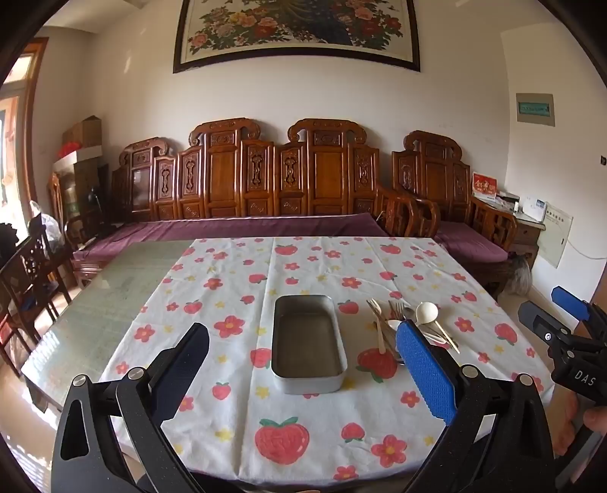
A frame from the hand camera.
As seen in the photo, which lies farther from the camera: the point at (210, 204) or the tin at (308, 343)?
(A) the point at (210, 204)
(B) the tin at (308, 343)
A
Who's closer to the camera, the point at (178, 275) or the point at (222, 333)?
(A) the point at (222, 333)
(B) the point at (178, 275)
A
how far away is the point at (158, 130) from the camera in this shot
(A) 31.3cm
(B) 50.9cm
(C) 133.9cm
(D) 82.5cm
C
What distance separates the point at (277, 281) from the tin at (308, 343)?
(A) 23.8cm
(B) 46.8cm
A
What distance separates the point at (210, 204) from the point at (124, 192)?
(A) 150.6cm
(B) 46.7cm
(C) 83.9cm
C
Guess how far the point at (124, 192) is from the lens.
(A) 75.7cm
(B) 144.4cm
B
